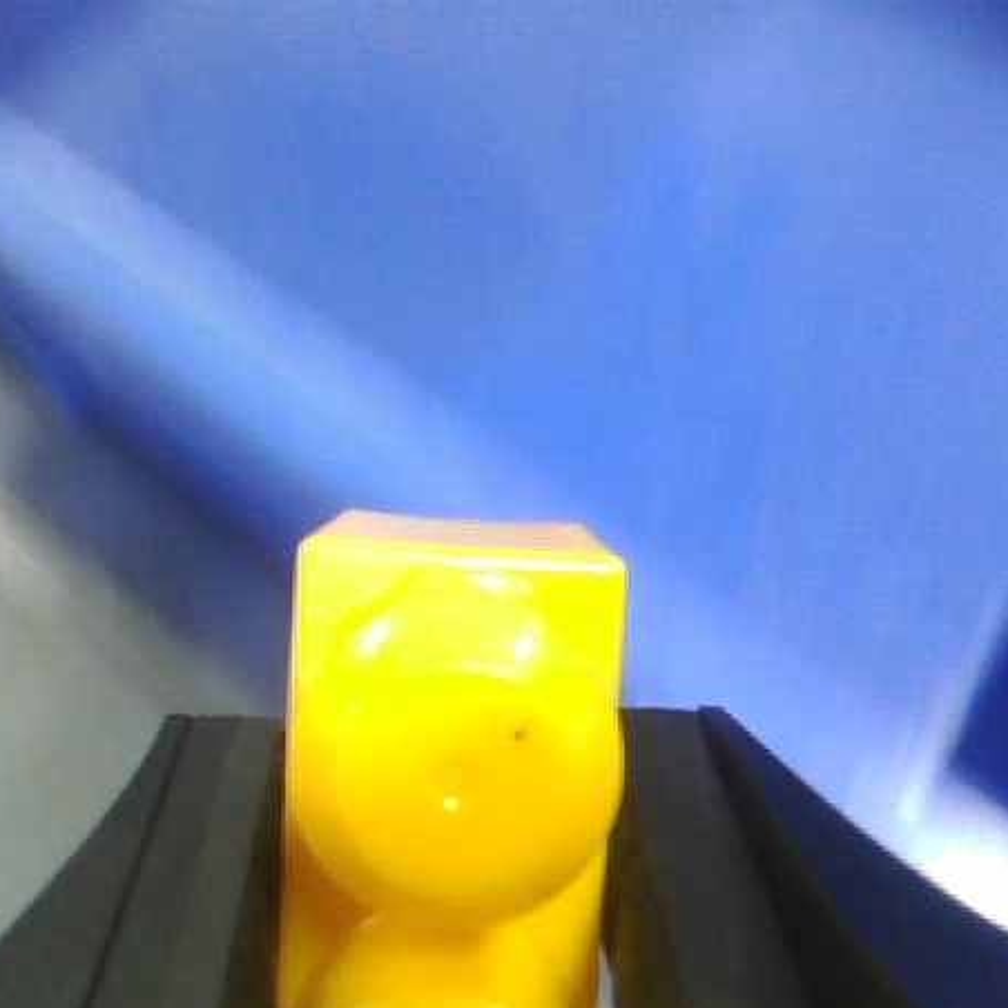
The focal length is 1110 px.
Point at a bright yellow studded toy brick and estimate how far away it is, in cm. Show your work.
Location: (456, 737)
Edges: (285, 789), (617, 803)
Apparent size = √((617 − 285)² + (803 − 789)²) = 332 px
True size ≈ 2.8 cm
Distance = focal length × true size / apparent size = 1110 × 2.8 / 332 = 9.4 cm
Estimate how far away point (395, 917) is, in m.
0.093
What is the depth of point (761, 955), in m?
0.083
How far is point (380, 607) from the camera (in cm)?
9.5
